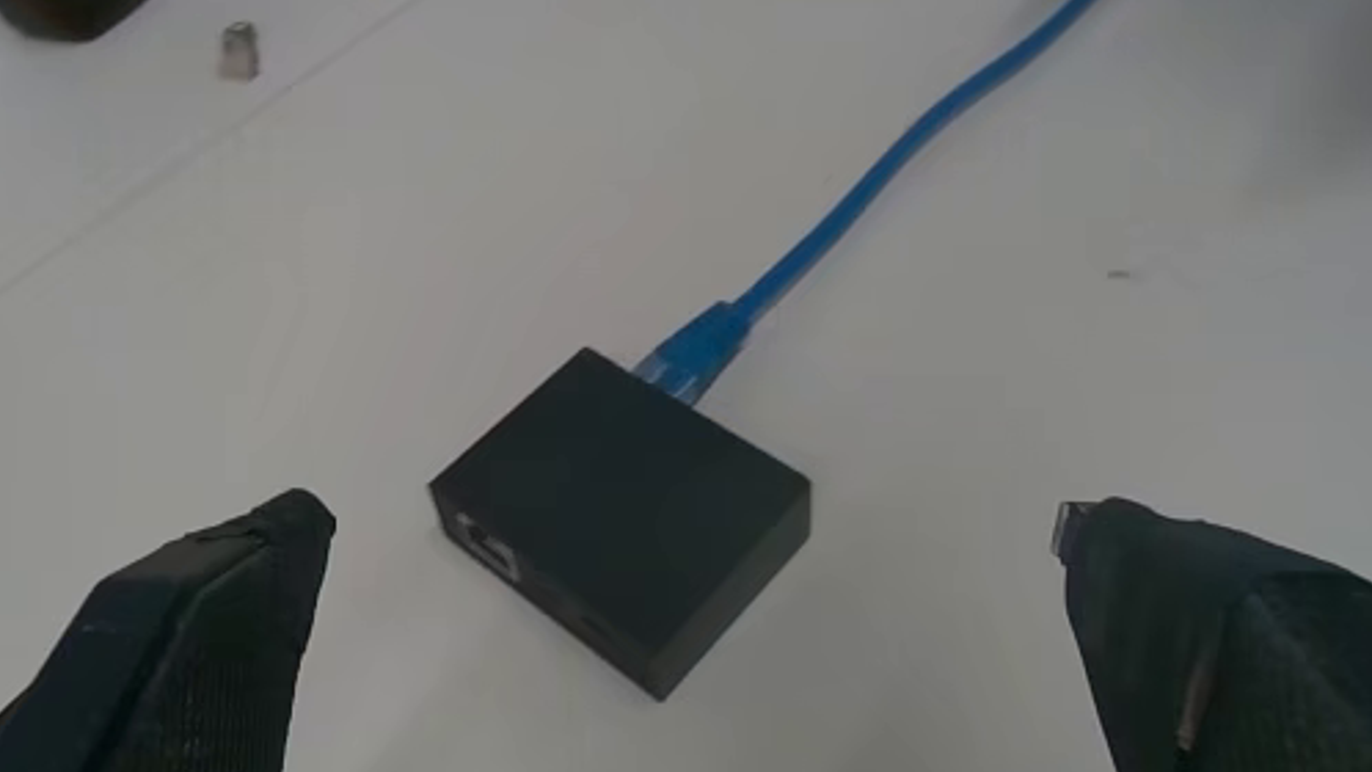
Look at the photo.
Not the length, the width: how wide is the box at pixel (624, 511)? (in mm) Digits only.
57
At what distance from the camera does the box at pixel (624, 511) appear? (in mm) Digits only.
193
